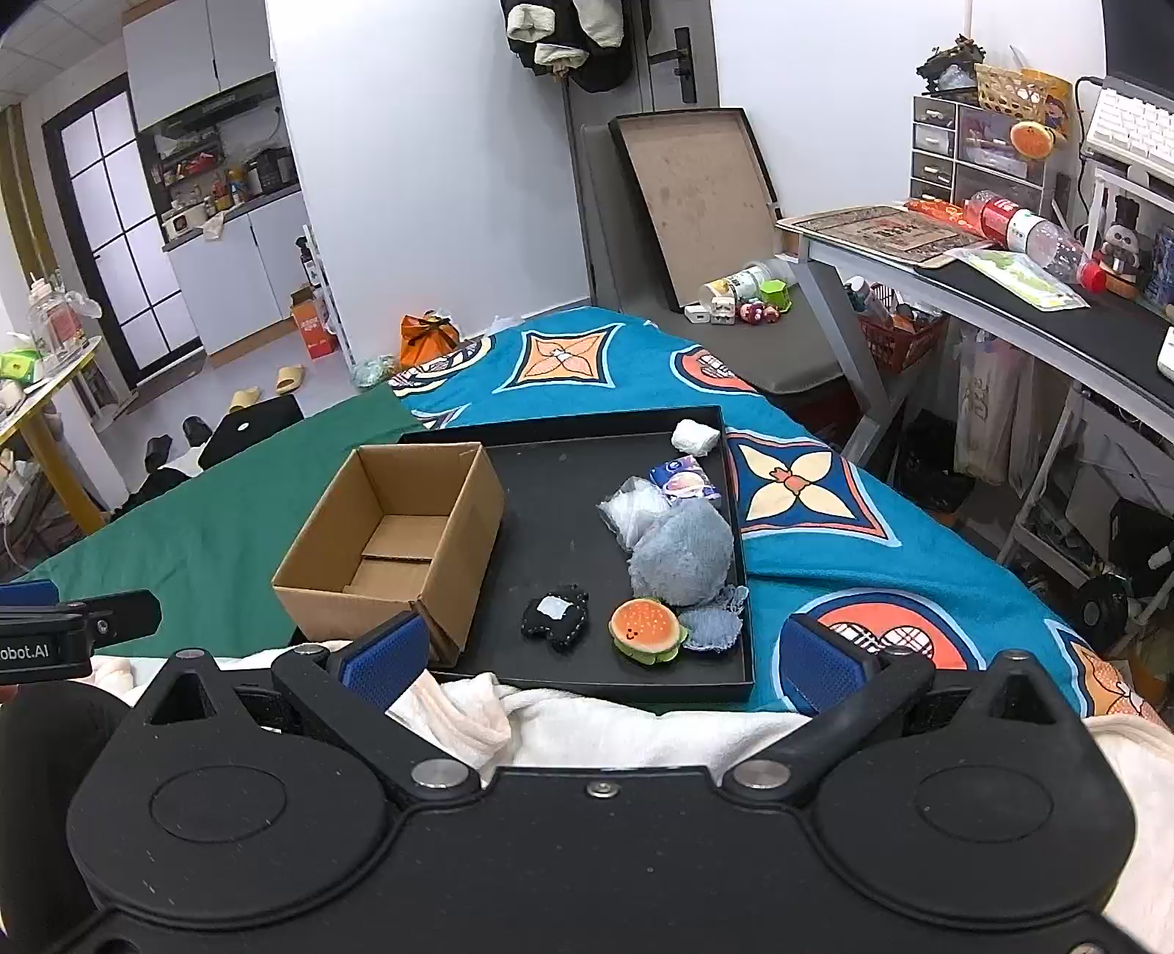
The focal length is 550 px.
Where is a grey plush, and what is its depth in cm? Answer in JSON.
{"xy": [684, 547], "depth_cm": 42.2}
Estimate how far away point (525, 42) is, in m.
1.082
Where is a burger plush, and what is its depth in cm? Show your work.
Pixel: (646, 629)
Edges: (612, 614), (679, 649)
Size in the image = sqrt((679 - 612)^2 + (649 - 614)^2) = 76 px
Real size ≈ 6.2 cm
Depth = focal length * real size / size in the image = 550 * 6.2 / 76 = 44.9 cm
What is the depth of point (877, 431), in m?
0.858
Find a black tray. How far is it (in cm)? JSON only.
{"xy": [565, 505], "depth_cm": 57.7}
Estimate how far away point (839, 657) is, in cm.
9.3
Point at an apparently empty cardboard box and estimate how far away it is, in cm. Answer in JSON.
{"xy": [400, 547], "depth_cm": 54.2}
